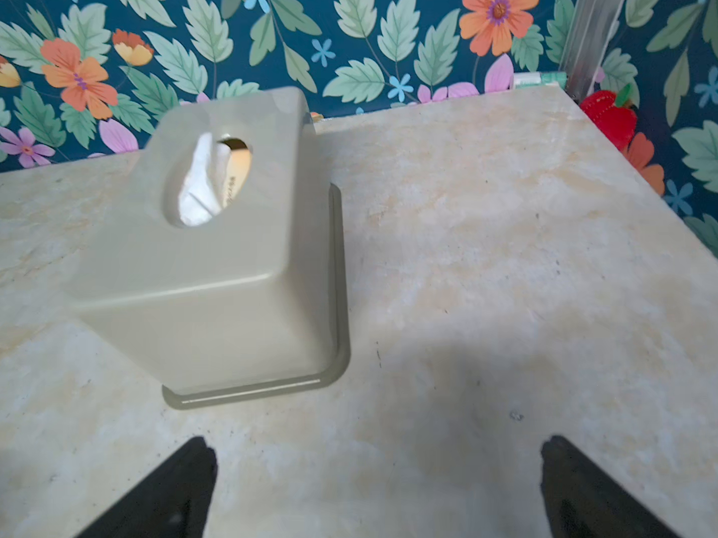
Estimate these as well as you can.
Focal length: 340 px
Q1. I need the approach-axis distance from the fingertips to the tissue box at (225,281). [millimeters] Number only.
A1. 71

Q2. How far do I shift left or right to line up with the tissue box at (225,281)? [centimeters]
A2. left: 6.1

